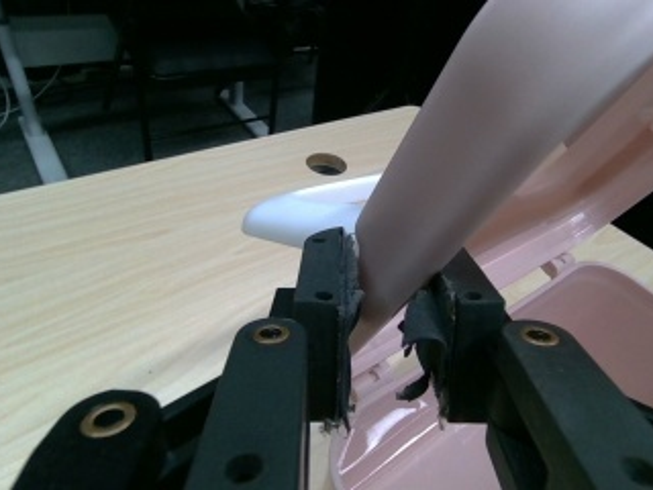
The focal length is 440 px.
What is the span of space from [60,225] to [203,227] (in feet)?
0.397

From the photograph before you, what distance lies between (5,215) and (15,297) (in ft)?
0.337

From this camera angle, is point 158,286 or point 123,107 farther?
point 123,107

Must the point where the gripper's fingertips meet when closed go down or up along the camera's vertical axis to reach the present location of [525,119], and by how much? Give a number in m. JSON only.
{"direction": "up", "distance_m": 0.026}

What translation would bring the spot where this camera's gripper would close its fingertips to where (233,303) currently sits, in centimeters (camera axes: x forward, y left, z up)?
(24.6, 8.8, -3.9)

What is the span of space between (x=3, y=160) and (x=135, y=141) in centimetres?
39.8

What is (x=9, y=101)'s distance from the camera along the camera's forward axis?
165.9 cm

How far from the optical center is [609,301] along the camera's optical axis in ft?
0.847

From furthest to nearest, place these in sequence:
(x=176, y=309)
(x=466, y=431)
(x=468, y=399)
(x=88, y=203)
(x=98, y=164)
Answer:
(x=98, y=164), (x=88, y=203), (x=176, y=309), (x=466, y=431), (x=468, y=399)

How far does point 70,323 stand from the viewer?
1.069 feet

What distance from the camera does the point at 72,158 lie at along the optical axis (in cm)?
148.8

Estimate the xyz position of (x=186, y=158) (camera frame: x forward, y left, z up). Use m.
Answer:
(0.505, 0.157, 0.098)

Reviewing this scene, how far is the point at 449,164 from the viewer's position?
7.6 cm

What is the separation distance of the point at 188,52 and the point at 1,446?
1.183 m

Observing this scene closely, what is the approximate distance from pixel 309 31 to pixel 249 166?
1.872 metres

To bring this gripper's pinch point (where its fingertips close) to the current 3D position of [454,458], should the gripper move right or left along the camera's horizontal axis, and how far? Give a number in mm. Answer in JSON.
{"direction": "right", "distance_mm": 70}

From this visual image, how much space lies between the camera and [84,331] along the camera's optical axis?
0.322 metres

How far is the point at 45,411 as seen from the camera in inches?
10.92

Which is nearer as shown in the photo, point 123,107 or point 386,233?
point 386,233

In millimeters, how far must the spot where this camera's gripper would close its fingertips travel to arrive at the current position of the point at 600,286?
209

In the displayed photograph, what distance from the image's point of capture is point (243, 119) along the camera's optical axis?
177.9 cm

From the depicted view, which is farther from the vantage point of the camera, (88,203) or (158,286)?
(88,203)

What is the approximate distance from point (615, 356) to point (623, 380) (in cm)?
1.6

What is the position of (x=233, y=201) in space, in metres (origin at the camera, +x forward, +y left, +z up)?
(0.458, 0.095, 0.045)

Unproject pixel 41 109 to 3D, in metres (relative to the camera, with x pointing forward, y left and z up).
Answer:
(1.675, 1.058, 0.505)

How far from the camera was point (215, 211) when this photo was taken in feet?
1.447

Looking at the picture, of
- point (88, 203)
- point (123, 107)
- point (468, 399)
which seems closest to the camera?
point (468, 399)
